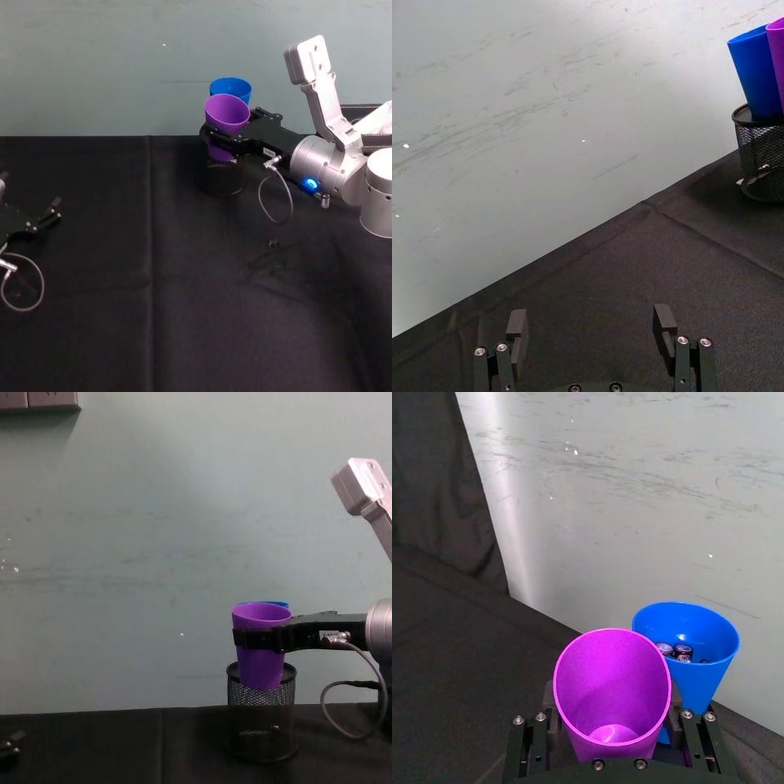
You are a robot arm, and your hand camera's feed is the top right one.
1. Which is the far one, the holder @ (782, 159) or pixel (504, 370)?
Farther: the holder @ (782, 159)
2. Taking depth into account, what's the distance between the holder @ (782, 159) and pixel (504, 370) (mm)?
About 331 millimetres apart.
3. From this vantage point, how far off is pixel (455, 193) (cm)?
64.4 centimetres.
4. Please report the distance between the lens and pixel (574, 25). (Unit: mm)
617 millimetres.
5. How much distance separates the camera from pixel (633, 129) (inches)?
28.8 inches from the camera.
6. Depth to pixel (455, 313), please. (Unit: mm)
Somewhere near 396 millimetres.
